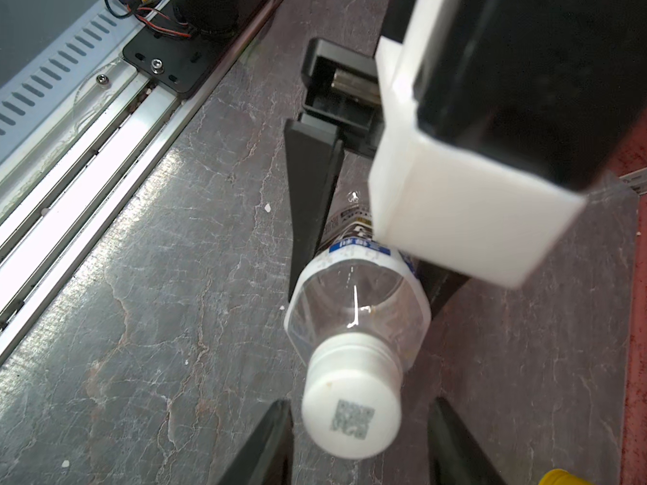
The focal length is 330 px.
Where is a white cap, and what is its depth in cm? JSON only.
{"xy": [351, 403], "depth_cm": 8.9}
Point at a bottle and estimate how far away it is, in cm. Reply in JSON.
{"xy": [335, 341], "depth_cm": 10.0}
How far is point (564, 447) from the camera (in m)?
0.438
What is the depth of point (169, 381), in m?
0.290
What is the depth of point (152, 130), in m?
0.332
